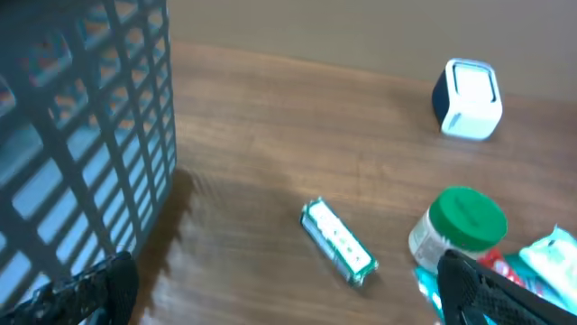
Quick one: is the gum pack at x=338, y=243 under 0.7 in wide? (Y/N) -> N
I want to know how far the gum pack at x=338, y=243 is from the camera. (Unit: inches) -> about 12.3 in
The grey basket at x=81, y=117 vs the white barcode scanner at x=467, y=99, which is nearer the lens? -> the grey basket
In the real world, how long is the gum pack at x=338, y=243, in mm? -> about 100 mm
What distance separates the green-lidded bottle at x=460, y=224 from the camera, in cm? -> about 27.4 cm
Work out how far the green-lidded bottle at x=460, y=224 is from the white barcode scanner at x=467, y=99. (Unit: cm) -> about 29.9 cm
